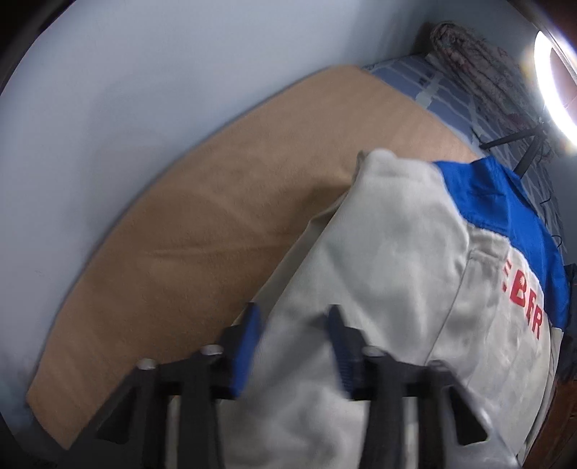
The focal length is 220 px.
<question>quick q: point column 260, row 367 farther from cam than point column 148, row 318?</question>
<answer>no</answer>
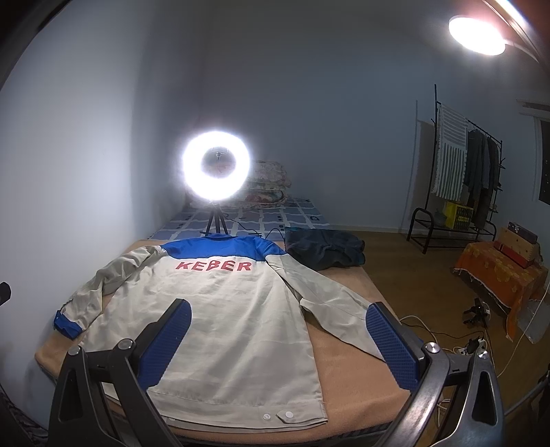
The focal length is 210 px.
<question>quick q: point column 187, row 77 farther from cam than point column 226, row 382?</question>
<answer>yes</answer>
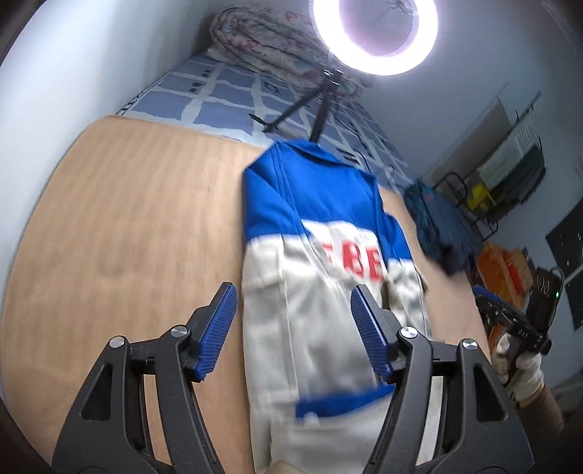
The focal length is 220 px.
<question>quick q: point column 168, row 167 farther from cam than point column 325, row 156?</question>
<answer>no</answer>
